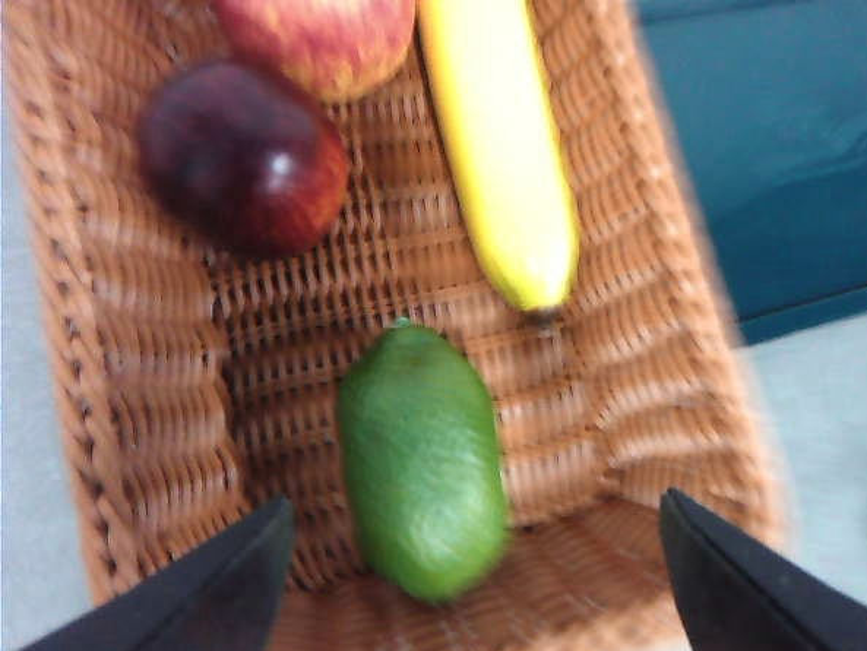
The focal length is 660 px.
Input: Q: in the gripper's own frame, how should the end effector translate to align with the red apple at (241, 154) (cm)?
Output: left by 6.9 cm; up by 5.7 cm
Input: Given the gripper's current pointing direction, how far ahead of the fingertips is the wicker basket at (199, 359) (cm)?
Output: 10.4 cm
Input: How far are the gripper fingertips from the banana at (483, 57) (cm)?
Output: 16.4 cm
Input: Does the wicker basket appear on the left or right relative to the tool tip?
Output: left
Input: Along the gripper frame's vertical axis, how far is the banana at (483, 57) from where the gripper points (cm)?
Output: up by 8.5 cm
